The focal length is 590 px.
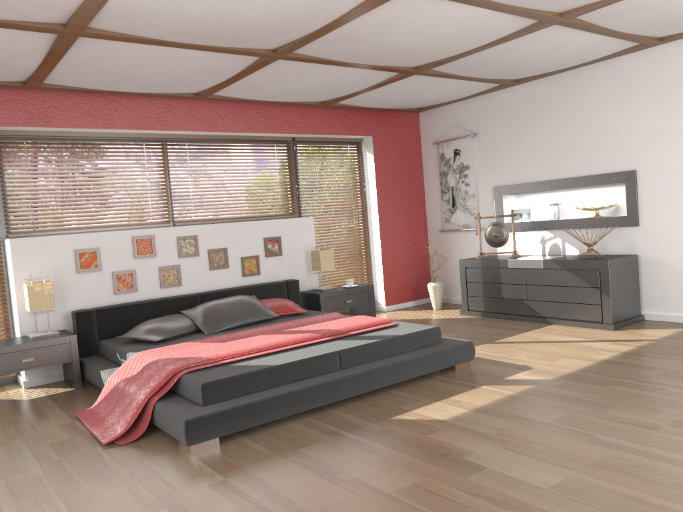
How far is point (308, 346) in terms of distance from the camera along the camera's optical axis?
3.95 m

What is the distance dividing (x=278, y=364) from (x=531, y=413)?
1453mm

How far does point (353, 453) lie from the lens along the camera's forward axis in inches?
113

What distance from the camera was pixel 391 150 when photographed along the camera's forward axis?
7.19 metres

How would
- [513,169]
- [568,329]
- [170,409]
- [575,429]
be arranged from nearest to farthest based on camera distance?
[575,429], [170,409], [568,329], [513,169]

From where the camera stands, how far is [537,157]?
6154 mm

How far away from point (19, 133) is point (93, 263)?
123 centimetres

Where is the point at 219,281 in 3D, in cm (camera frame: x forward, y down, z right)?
(573, 24, -119)

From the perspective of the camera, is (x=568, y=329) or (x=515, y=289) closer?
(x=568, y=329)

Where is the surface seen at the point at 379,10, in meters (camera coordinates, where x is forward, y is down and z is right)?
(3.56, -1.48, 0.23)

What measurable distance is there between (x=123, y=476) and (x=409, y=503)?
1.39 m

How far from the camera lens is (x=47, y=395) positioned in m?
4.44

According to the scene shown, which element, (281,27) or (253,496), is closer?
(253,496)

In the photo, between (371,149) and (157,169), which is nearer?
(157,169)

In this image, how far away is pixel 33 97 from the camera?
16.0 feet

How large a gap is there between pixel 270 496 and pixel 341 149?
5036 mm

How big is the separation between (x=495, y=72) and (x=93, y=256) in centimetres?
386

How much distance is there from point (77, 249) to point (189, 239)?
986 millimetres

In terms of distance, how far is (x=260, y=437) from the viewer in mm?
3188

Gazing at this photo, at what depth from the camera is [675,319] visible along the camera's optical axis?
5.19m

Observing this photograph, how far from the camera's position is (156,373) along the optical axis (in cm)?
354

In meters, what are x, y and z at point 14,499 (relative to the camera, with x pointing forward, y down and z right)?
(2.66, 1.09, -1.47)

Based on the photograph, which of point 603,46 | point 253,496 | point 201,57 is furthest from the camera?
point 603,46
